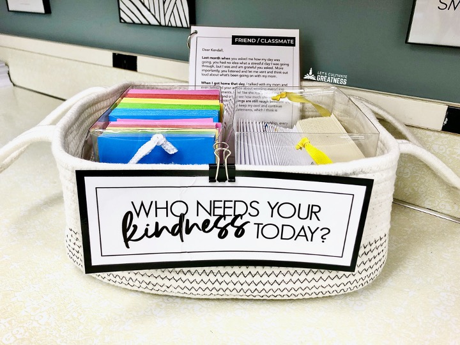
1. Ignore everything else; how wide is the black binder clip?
2.4 centimeters
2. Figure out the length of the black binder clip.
3.9 centimeters
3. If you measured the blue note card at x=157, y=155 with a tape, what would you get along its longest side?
12.5 centimeters
